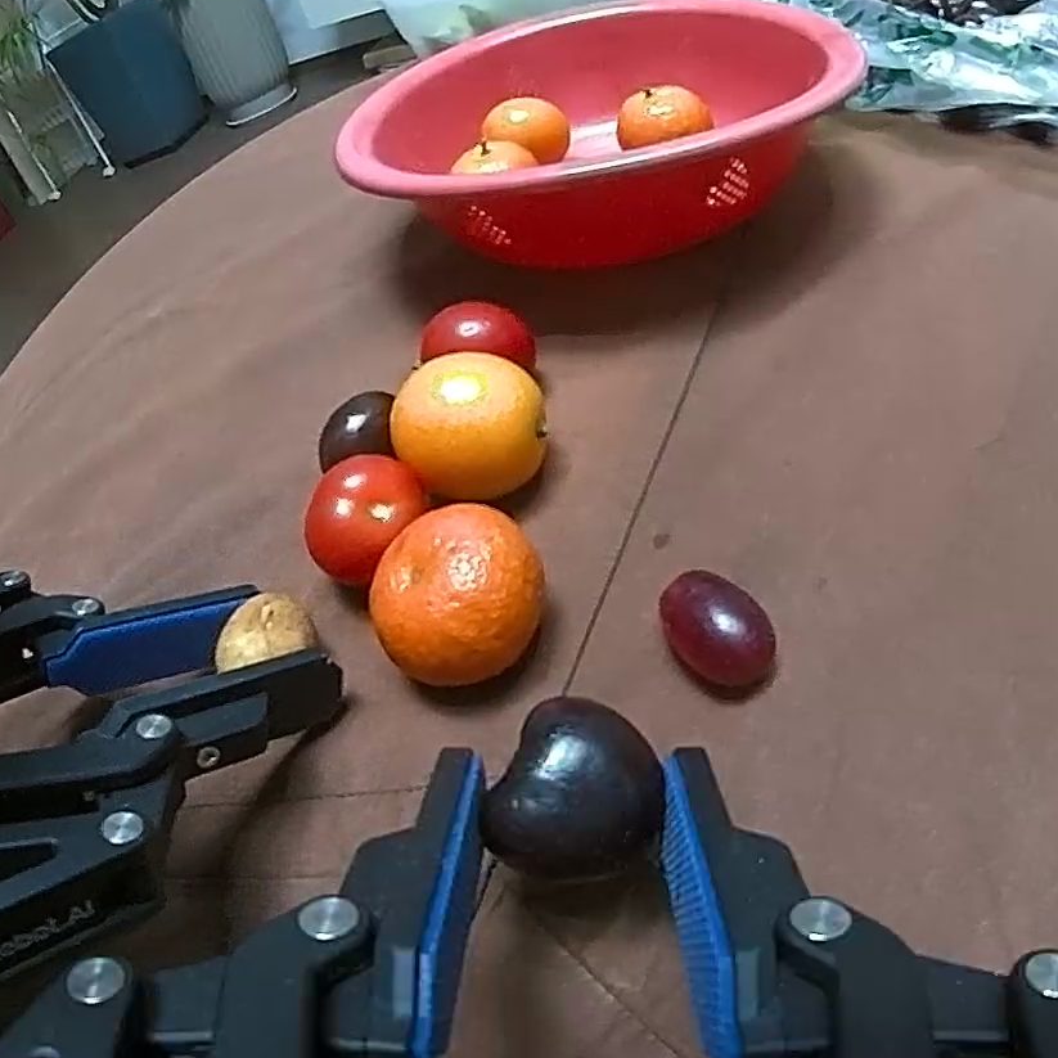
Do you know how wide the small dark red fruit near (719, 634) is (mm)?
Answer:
Roughly 19 millimeters.
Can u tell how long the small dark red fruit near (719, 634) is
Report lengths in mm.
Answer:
Roughly 27 millimeters.
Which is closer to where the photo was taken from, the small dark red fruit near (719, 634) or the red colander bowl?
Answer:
The small dark red fruit.
